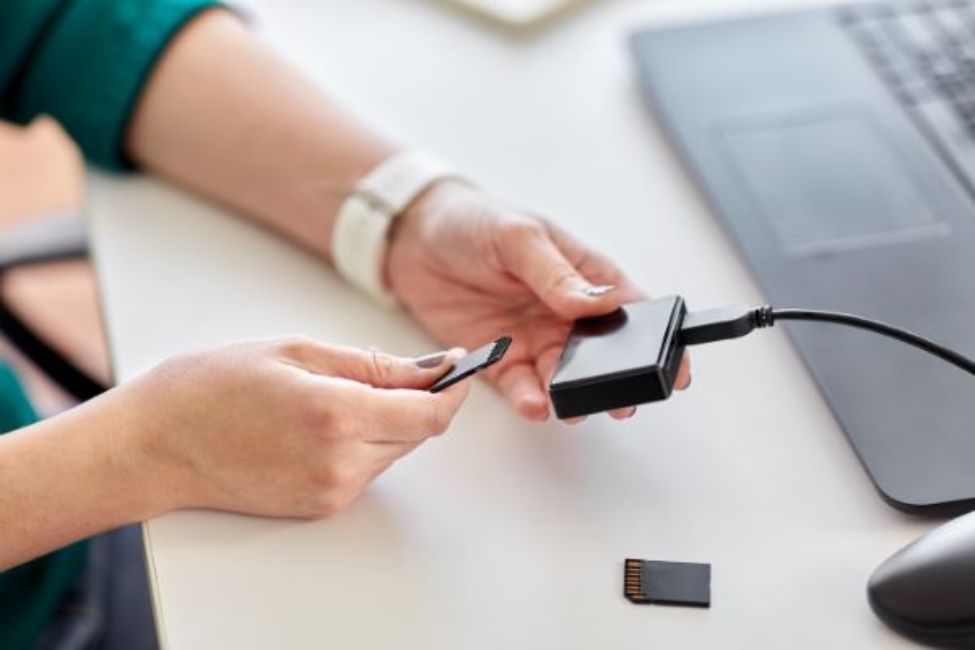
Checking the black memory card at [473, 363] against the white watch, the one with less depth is the black memory card.
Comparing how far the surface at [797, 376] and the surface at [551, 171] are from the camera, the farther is the surface at [551, 171].
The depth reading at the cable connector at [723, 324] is 617 millimetres.
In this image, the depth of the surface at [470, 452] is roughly 644 millimetres.
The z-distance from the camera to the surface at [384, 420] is 609 millimetres.
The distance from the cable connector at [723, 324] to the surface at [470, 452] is 101 millimetres.
